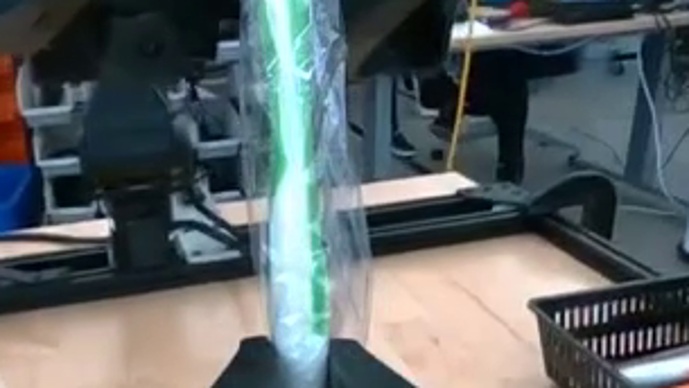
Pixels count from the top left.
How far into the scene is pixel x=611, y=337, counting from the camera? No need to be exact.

about 51 cm

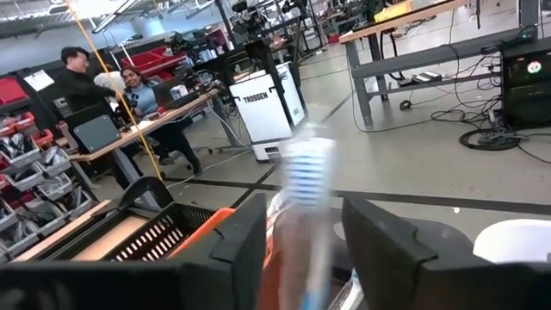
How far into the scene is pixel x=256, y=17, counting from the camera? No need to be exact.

about 183 cm

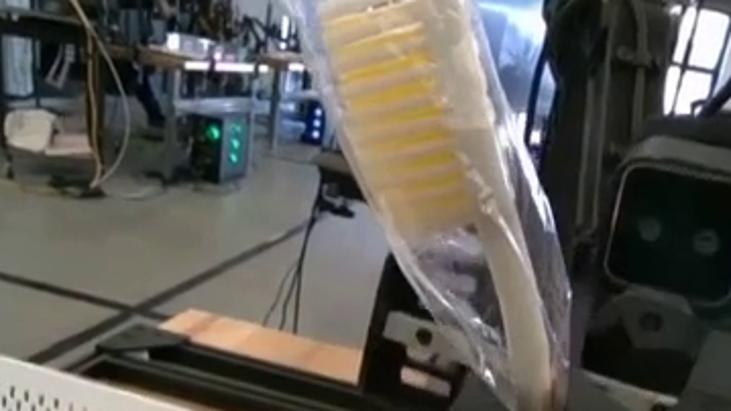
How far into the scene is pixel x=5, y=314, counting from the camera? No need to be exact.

about 269 cm

